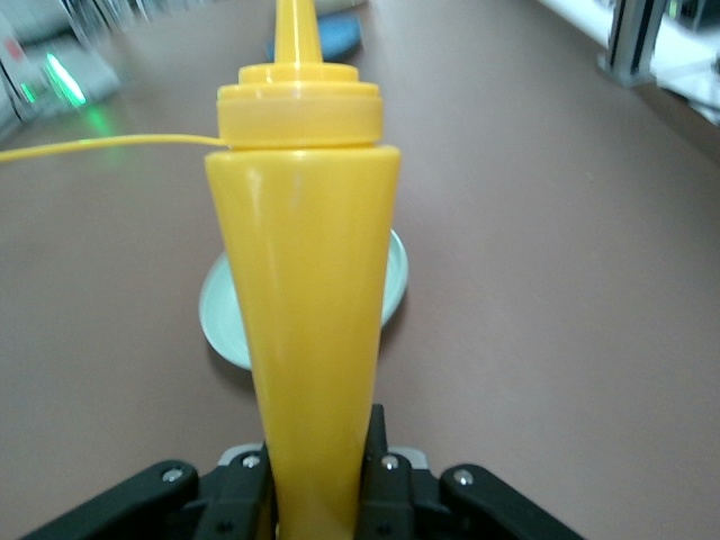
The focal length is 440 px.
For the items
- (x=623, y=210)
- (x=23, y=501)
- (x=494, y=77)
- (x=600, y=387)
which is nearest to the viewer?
(x=600, y=387)

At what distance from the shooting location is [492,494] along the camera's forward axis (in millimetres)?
103

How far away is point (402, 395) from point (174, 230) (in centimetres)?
38.1

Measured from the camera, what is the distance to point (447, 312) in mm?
377

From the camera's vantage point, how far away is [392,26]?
902mm

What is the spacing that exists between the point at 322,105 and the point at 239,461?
0.094m

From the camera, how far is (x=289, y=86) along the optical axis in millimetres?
78

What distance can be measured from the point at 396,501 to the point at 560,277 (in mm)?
327

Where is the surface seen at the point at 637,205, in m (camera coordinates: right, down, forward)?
(0.264, -0.064, 0.414)

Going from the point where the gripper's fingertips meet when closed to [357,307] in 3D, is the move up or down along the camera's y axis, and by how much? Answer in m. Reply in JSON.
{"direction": "up", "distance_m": 0.052}

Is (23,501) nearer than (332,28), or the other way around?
(23,501)

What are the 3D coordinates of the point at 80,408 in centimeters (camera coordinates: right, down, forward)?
(-25.6, 12.4, 39.1)

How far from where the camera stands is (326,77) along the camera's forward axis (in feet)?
0.264

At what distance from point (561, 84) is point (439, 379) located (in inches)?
18.95

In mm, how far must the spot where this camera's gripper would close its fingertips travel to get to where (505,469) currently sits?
170

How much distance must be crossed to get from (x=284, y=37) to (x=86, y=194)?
2.397ft

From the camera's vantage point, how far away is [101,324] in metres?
0.462

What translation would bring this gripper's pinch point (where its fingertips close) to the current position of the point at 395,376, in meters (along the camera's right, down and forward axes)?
(0.037, 0.023, 0.181)

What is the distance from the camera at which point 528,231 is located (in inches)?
16.60

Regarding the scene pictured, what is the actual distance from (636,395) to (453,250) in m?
0.194

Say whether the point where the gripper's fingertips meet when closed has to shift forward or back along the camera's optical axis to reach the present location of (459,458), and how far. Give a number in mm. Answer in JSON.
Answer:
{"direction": "forward", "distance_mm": 128}

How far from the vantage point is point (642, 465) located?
26.5 centimetres

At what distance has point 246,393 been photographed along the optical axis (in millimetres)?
364

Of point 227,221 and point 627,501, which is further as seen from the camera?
point 627,501

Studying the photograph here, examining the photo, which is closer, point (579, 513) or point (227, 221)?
point (227, 221)

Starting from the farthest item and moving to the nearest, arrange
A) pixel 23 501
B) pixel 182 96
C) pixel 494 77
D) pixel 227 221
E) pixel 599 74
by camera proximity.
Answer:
pixel 182 96 → pixel 494 77 → pixel 599 74 → pixel 23 501 → pixel 227 221

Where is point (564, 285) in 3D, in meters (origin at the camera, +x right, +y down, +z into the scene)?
(0.171, 0.011, 0.369)
